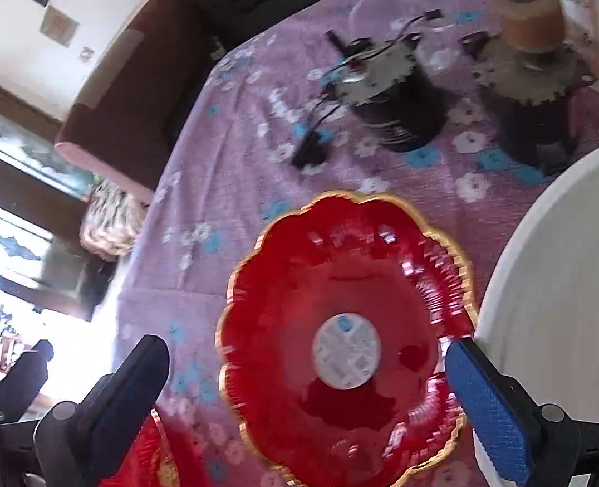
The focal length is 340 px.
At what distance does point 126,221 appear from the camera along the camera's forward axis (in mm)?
1673

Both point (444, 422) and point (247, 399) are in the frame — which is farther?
point (247, 399)

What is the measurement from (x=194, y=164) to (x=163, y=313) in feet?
0.626

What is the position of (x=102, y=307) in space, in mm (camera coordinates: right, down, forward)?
(-1675, 548, 2525)

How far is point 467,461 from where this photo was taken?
4.83 inches

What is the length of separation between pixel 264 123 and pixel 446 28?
220mm

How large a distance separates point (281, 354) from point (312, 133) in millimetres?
162

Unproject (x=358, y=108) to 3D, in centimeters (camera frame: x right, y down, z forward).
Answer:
(3.5, -8.0, 19.1)

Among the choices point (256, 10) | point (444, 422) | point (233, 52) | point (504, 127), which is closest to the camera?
point (444, 422)

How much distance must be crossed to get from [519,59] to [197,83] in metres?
1.383

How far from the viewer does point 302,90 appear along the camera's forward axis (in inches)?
12.70

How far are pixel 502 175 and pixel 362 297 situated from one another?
106mm

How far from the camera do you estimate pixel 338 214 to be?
0.613 feet

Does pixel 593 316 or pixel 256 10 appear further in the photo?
pixel 256 10

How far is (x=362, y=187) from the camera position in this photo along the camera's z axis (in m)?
0.228

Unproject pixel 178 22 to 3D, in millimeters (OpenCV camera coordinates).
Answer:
(-565, -1020, 1269)

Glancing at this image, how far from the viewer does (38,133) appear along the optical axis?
237.0 centimetres

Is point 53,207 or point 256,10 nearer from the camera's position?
point 256,10

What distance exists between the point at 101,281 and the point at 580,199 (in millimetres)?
3150

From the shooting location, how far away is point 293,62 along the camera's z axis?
1.166ft

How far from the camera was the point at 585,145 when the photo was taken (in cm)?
13.1

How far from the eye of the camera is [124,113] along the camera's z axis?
1137 millimetres

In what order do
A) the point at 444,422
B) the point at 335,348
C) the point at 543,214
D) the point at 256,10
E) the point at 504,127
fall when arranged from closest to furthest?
1. the point at 543,214
2. the point at 444,422
3. the point at 504,127
4. the point at 335,348
5. the point at 256,10
